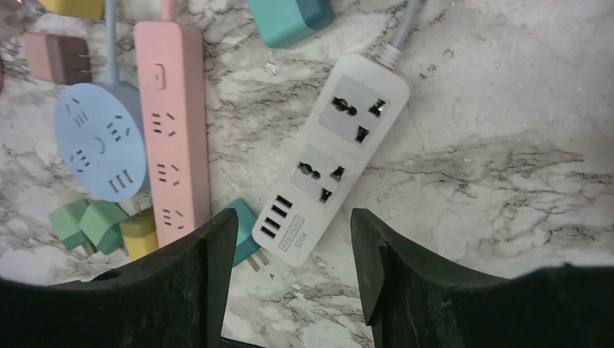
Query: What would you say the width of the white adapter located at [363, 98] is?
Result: The width across the white adapter located at [363, 98] works out to 4.6 centimetres.
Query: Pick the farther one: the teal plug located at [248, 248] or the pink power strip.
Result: Between the pink power strip and the teal plug located at [248, 248], the one that lies farther from the camera is the teal plug.
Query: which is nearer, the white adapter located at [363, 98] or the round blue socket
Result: Between the round blue socket and the white adapter located at [363, 98], the nearer to the camera turns out to be the white adapter.
